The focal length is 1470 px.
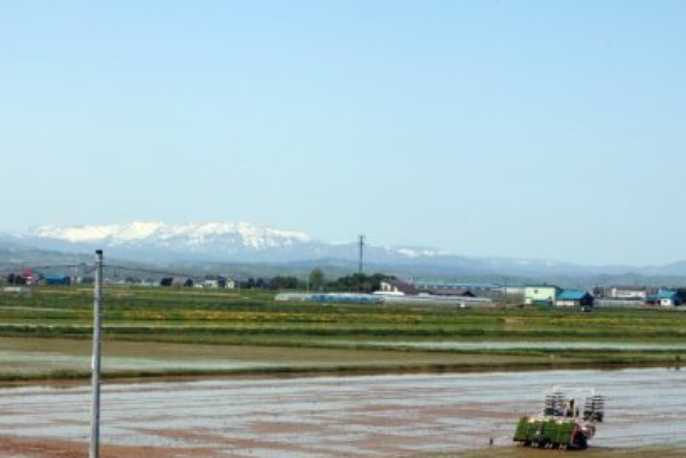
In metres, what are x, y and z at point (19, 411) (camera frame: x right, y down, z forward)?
(-10.58, 5.98, 47.52)

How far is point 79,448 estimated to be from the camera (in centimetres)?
3860

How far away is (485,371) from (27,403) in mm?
29853

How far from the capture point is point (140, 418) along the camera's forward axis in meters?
46.7

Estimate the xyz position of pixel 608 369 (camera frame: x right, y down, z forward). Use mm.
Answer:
(13940, 7431, 78147)

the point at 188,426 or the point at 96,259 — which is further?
the point at 188,426

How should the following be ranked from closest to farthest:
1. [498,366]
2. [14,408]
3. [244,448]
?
1. [244,448]
2. [14,408]
3. [498,366]

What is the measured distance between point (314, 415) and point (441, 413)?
490 cm

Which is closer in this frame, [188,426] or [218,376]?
[188,426]

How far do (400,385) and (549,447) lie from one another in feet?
69.2

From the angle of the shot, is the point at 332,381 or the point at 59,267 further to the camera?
the point at 332,381

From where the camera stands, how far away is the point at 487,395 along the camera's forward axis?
197ft

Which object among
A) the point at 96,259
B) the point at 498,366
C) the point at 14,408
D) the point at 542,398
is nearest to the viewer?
the point at 96,259

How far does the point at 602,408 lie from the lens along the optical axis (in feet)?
171

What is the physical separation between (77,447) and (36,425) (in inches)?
209

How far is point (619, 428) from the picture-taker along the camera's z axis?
48492 millimetres

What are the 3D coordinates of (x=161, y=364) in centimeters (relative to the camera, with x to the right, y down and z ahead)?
(-863, 647, 6968)

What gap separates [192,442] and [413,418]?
34.8 ft

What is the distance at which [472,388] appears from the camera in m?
63.1

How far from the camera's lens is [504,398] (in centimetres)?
5852

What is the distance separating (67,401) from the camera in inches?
2028

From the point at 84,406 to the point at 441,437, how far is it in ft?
43.3

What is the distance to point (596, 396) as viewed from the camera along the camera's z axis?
152 ft
